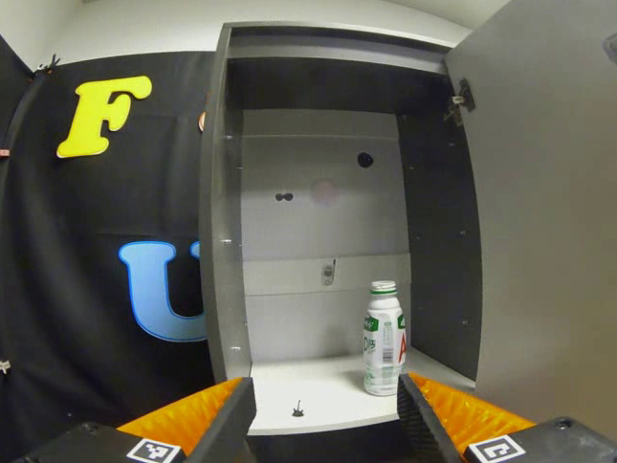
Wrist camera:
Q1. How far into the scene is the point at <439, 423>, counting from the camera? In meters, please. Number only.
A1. 0.085

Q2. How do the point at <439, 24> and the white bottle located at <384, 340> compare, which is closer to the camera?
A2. white bottle located at <384, 340>

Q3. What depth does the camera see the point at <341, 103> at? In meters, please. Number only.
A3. 0.609

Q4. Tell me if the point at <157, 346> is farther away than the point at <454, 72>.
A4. Yes.

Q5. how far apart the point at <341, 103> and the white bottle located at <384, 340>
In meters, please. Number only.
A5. 0.534

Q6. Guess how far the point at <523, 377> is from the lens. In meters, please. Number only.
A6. 0.269

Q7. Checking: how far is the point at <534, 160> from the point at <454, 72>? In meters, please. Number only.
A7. 0.230

